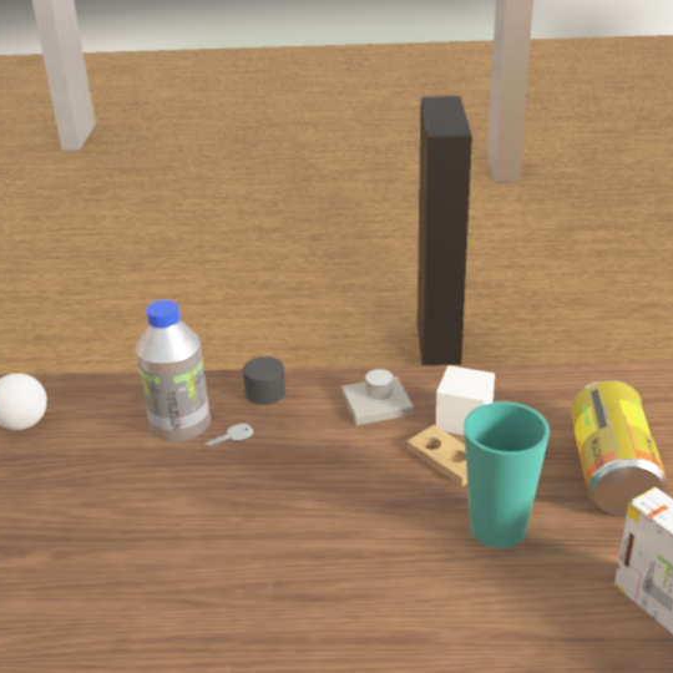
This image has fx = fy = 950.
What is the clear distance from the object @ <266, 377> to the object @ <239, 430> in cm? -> 3.6
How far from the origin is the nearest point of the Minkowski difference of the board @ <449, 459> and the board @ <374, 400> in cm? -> 3.5
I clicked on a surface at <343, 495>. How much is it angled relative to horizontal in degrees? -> 0
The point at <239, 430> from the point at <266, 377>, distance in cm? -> 6.3
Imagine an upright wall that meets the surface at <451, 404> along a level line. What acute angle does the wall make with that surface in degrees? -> 0
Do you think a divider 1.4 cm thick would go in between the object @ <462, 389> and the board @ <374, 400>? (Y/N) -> Y
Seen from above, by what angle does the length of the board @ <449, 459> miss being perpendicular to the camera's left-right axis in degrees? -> 39
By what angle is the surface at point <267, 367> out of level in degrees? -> 0
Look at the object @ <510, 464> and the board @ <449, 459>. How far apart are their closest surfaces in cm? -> 3.5
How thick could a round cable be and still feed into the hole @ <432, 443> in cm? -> 1.9
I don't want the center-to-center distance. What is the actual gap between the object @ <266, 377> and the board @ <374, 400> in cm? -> 6.0
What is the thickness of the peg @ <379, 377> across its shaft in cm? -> 2.8
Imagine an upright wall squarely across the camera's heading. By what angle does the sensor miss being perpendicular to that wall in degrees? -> 57
